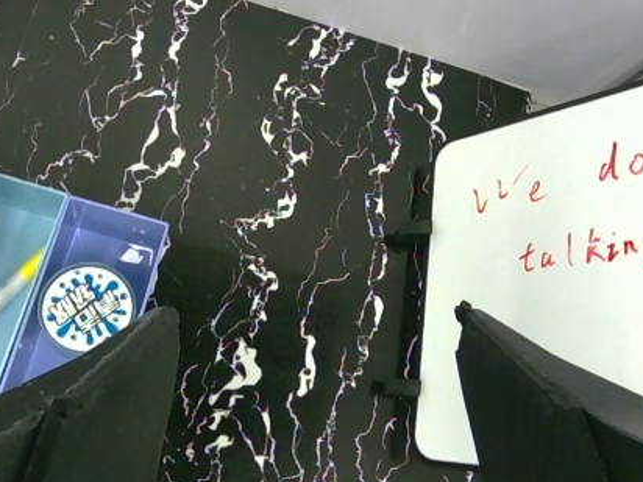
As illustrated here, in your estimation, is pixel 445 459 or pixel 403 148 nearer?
pixel 445 459

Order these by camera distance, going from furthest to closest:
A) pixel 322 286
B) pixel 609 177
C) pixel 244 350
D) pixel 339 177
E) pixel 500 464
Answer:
pixel 339 177 > pixel 322 286 > pixel 244 350 > pixel 609 177 > pixel 500 464

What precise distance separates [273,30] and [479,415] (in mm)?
545

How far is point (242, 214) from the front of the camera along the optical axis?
1.789ft

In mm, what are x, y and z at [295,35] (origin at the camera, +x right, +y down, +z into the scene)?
(-26, -207, 615)

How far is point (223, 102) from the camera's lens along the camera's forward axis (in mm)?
572

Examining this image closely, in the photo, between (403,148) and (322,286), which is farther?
(403,148)

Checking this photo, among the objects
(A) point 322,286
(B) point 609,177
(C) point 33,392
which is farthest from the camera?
(A) point 322,286

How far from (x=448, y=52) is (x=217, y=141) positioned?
0.871 feet

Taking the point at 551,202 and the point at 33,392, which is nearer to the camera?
the point at 33,392

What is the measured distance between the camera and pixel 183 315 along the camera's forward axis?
1.660ft

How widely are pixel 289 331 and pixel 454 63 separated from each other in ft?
1.131

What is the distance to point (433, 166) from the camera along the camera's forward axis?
614 mm

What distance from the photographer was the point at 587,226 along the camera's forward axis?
1.512 ft

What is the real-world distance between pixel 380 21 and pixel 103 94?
27.7 cm

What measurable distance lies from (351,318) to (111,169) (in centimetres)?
24.7

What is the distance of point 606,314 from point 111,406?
40.5 centimetres

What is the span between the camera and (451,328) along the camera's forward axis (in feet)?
1.692

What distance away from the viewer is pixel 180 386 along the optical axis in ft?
1.608

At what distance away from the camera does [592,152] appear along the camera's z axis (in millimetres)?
479

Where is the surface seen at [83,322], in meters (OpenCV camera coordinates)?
(-0.162, 0.055, 0.413)

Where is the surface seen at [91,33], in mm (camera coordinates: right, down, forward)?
(-210, -189, 554)

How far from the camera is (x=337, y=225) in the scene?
569 millimetres
